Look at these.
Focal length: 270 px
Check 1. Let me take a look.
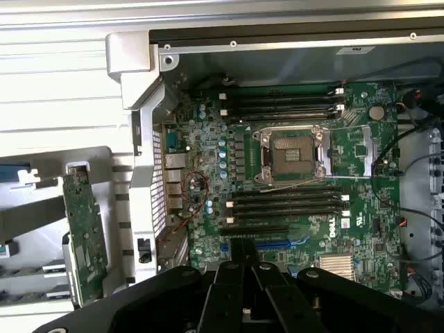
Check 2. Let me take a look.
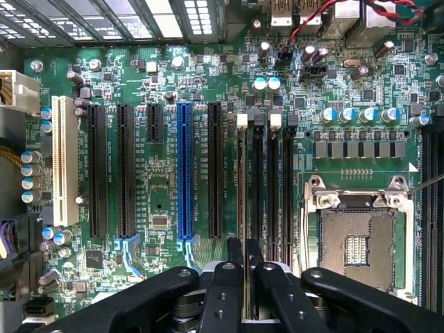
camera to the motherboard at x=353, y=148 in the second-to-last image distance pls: 36.0 cm
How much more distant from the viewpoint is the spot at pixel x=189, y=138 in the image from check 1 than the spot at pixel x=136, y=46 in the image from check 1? 15.4 cm
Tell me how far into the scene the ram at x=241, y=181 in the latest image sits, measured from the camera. 18.5 cm
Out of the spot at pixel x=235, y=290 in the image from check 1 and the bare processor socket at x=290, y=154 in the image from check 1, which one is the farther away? The bare processor socket at x=290, y=154 in the image from check 1
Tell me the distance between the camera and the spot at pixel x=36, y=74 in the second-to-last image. 37.5 cm
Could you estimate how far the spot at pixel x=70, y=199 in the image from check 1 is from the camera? 30.2 cm
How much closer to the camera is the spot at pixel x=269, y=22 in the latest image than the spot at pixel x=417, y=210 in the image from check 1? 18.4 cm
